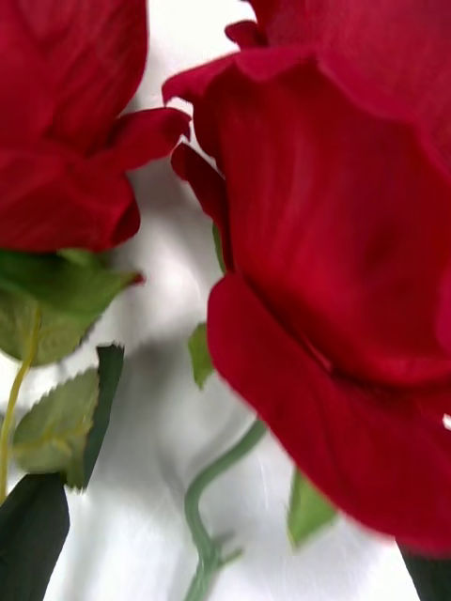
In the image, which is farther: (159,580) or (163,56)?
(159,580)

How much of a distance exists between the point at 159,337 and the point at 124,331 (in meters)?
0.010

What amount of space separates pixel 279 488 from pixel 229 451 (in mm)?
20

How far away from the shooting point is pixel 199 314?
104mm

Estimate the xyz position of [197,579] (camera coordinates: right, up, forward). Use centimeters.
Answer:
(-0.7, -8.9, 11.7)

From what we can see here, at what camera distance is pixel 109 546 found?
0.118 m

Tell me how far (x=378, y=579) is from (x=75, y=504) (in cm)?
9.8

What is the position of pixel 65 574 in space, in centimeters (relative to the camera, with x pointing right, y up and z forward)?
(-5.1, -9.0, 12.0)

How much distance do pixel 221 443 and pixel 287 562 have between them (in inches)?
1.79

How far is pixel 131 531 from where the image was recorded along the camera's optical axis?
0.116 meters

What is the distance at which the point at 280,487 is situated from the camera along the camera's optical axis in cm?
11.1

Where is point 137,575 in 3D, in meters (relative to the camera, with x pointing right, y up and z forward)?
(-0.027, -0.089, 0.119)

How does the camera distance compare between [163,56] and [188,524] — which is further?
[188,524]

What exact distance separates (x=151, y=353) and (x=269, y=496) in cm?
5.7

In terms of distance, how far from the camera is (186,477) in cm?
11.2

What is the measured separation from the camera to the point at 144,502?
11.4 centimetres

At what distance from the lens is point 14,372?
110 mm

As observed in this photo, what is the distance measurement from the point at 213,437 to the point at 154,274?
5.1cm

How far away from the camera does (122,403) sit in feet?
0.360

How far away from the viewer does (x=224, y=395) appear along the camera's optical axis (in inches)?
4.23
